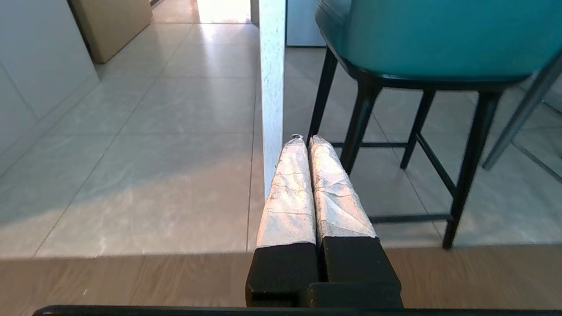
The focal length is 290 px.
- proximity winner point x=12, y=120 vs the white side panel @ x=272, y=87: the white side panel @ x=272, y=87
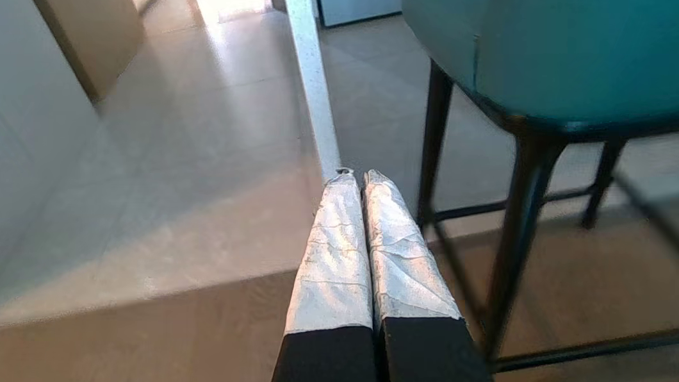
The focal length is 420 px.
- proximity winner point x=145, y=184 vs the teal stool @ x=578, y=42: the teal stool @ x=578, y=42
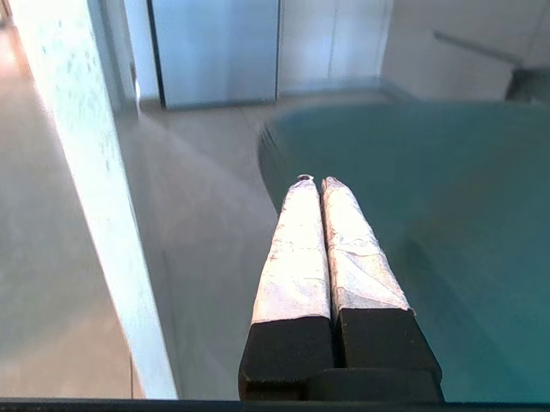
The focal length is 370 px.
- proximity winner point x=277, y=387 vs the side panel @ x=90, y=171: point x=277, y=387
